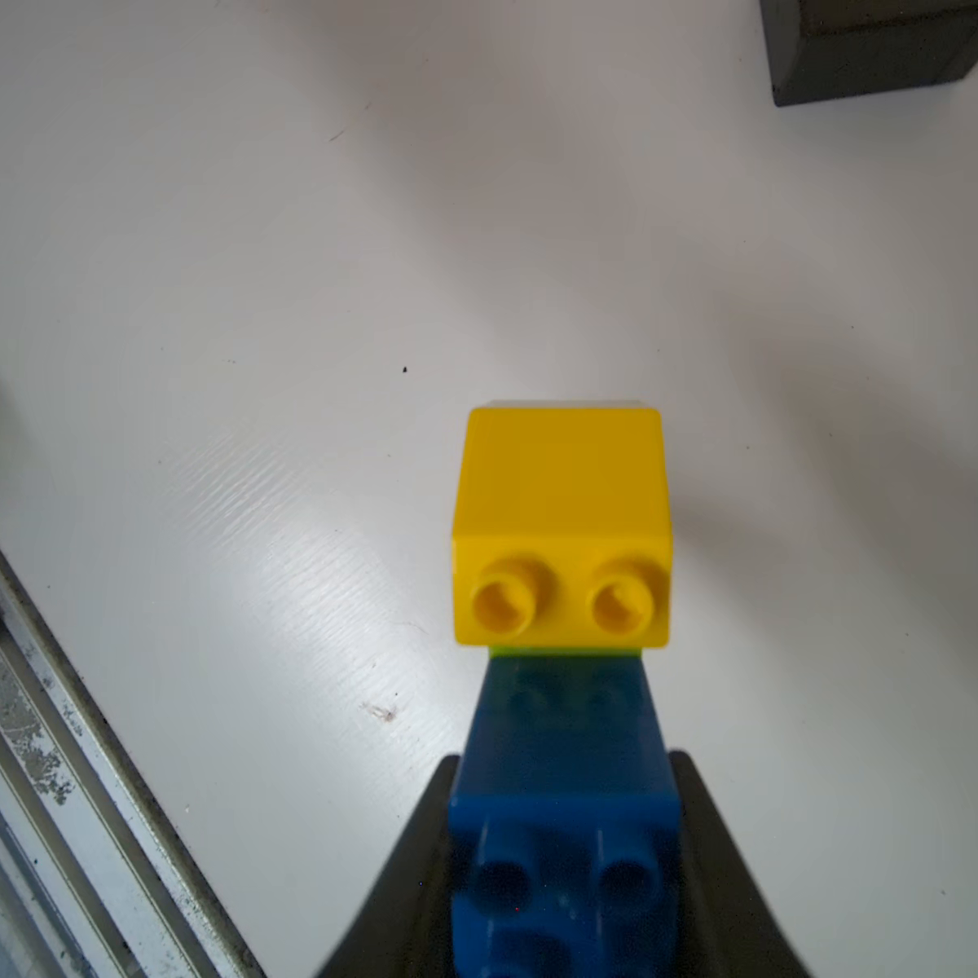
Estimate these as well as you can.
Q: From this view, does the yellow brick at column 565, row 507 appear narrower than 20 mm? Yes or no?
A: No.
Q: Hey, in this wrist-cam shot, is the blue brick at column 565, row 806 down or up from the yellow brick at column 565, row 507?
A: Down.
